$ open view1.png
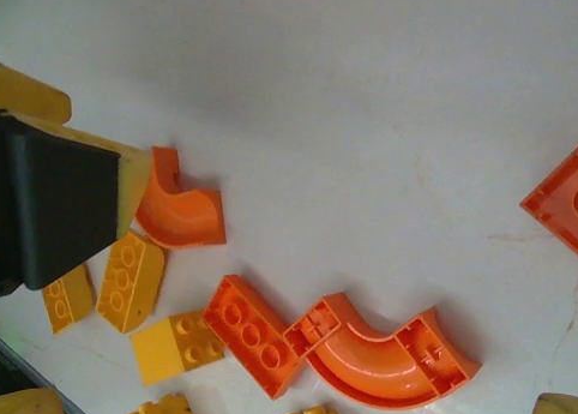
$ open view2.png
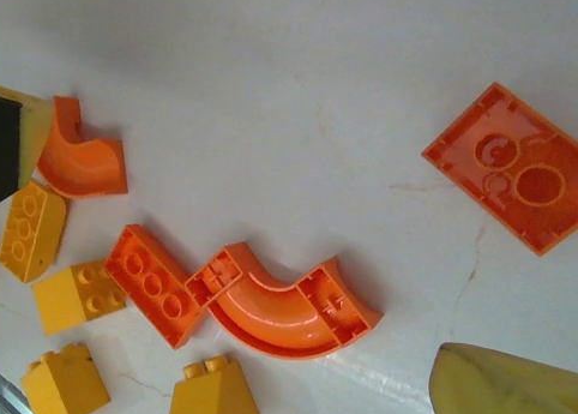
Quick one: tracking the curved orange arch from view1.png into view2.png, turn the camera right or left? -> Left
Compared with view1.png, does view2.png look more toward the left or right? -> Right
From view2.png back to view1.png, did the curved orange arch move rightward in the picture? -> Yes
